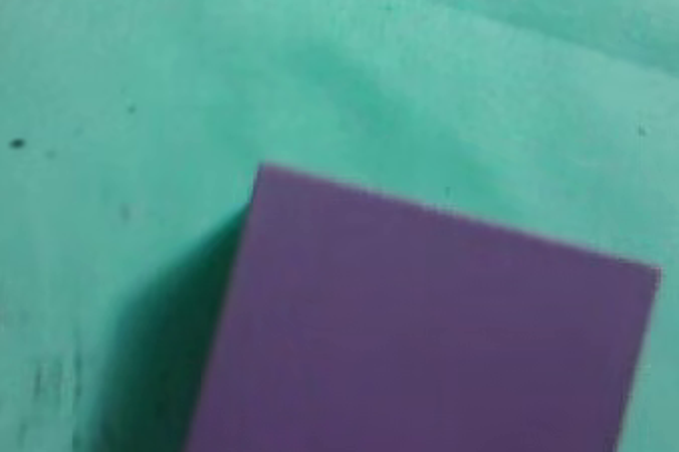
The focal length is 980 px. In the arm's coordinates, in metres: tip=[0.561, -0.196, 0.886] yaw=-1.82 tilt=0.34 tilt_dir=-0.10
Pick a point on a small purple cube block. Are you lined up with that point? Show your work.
Small purple cube block: pixel (408, 438)
Spot straight below the gripper: (328, 373)
Offset right in the image ≈ 0.010 m
Offset up in the image ≈ -0.009 m
Image right, in the arm's axes = (cos(yaw), sin(yaw)) = (cos(-1.82), sin(-1.82)) = (-0.247, -0.969)
Image up, in the arm's axes = (-sin(yaw), cos(yaw)) = (0.969, -0.247)
Move = offset right * image right + offset up * image up = 0.010 * (-0.247, -0.969) + (-0.009) * (0.969, -0.247) = (-0.011, -0.007) m
New position = tip + move = (0.561, -0.196) + (-0.011, -0.007) = (0.550, -0.203) m
Length of the move = sqrt((-0.011)^2 + (-0.007)^2) = 0.013 m
Lined up (within 0.02 m)? 0.013 < 0.02, so yes
